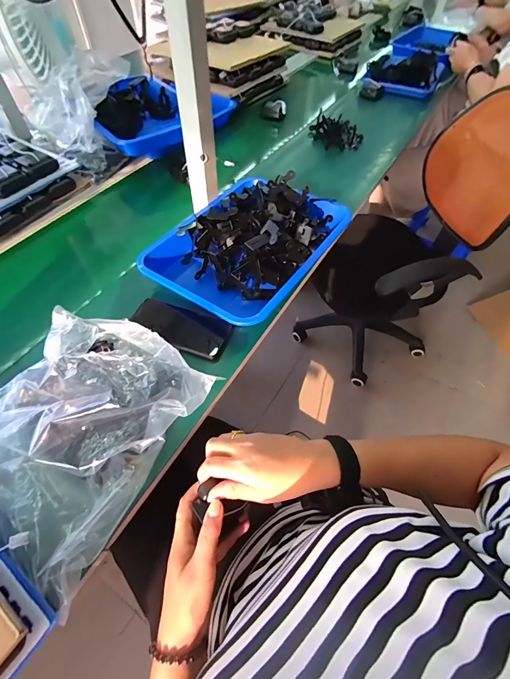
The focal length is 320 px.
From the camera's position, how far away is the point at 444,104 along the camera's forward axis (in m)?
1.47

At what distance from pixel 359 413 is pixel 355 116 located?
1.13 m

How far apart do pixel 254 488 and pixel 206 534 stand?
0.07 meters

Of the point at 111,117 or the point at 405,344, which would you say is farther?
the point at 405,344

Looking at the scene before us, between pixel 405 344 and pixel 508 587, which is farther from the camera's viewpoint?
pixel 405 344

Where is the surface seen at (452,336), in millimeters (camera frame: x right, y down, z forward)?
(863, -13, 1403)

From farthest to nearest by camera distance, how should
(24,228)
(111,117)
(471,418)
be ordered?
1. (471,418)
2. (111,117)
3. (24,228)

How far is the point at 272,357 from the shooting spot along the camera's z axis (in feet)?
4.57

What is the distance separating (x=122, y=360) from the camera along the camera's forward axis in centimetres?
36.9

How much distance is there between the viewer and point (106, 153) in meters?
0.78

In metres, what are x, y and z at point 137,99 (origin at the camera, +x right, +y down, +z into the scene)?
(-0.314, -0.640, 0.857)

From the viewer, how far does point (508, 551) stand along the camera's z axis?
0.20 metres

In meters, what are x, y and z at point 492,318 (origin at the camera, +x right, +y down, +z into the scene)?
(1.069, -0.096, 1.446)

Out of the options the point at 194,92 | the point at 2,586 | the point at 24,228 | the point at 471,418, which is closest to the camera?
the point at 2,586

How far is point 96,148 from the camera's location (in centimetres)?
76.1

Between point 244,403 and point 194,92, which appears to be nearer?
point 194,92

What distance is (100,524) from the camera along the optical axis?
36.2 centimetres

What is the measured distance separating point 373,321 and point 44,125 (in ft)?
3.96

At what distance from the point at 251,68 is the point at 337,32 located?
1.08 metres

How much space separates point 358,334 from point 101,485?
3.747ft

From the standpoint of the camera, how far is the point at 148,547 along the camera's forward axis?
1.822ft

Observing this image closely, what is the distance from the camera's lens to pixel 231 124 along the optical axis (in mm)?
1009

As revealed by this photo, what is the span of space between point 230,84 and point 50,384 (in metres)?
1.05
